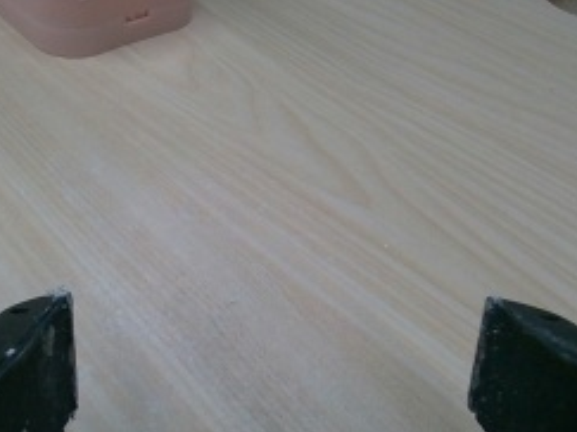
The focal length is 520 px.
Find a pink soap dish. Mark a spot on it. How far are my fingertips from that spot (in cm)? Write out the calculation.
Where the fingertips would meet: at (263, 312), depth ≈ 11.2 cm
Pink soap dish: at (74, 27), depth ≈ 22.2 cm
Ahead = object depth − fingertip depth = 22.2 − 11.2 = 11.0 cm
Right of the fingertips ≈ -7.3 cm
Down from the fingertips ≈ -11.7 cm
Distance = √(ahead² + right² + down²) = √(11.0² + (-7.3)² + (-11.7)²) = 17.6 cm
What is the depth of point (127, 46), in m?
0.240
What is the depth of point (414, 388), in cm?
14.6
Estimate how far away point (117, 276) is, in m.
0.159
